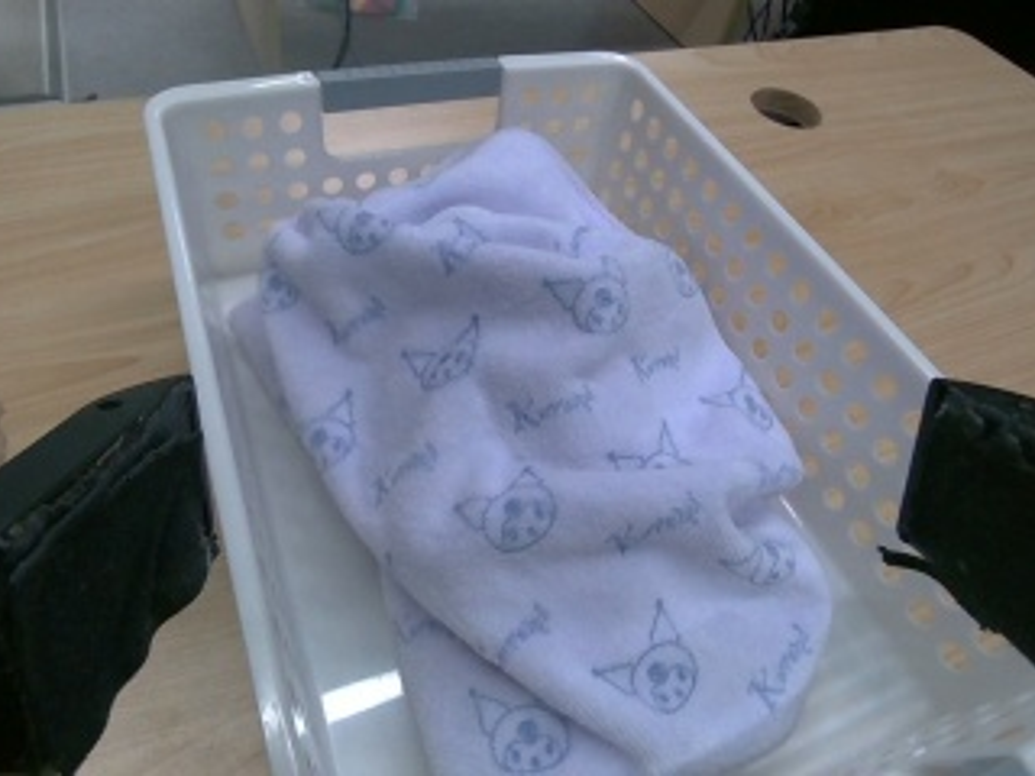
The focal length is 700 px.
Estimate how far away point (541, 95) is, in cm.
31.2
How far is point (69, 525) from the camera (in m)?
0.063
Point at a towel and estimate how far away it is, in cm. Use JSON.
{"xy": [544, 441], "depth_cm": 20.7}
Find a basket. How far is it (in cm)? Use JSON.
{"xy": [933, 700], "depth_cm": 23.1}
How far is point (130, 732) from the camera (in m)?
0.201
